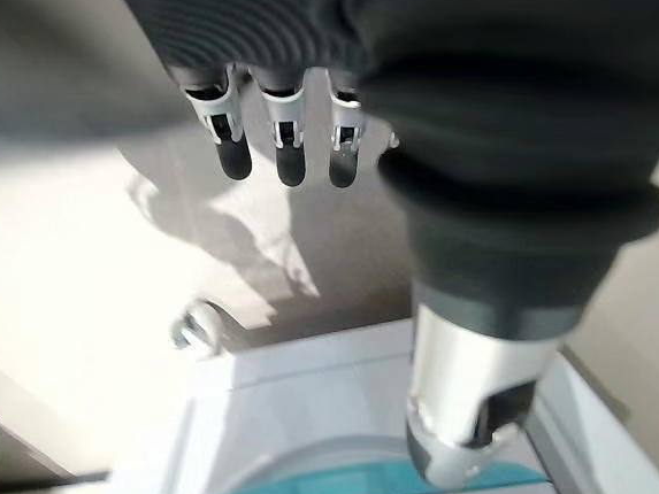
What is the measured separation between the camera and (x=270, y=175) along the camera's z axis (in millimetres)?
676

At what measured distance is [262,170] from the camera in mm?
671

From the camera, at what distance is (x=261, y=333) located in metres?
0.810

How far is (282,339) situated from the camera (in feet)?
2.666
